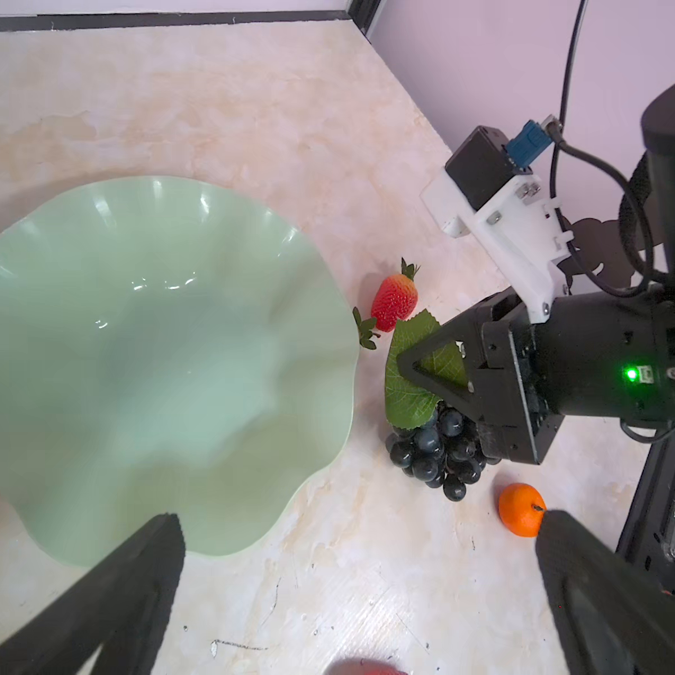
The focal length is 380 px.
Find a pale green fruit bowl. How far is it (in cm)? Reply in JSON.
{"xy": [138, 361], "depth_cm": 26.9}
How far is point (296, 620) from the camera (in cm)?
25.3
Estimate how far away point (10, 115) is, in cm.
29.6
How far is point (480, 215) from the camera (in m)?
0.188
